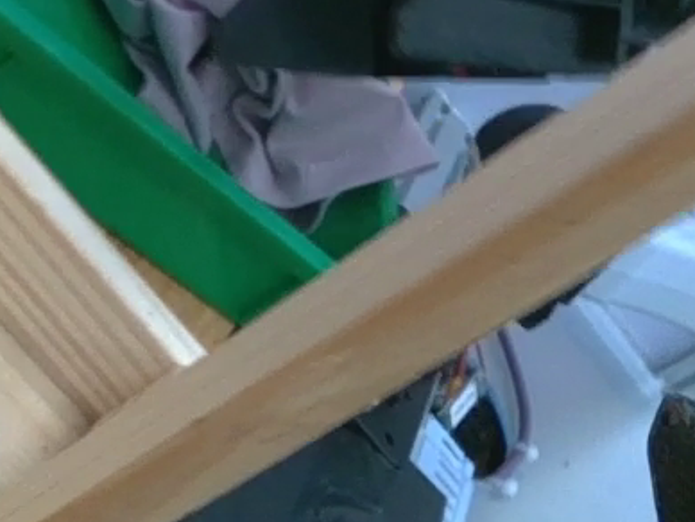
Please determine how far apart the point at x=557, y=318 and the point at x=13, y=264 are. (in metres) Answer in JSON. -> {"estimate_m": 0.522}
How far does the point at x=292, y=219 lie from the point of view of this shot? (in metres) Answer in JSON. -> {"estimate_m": 0.581}
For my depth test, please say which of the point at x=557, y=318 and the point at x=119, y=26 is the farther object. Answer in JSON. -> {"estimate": "point at x=557, y=318"}
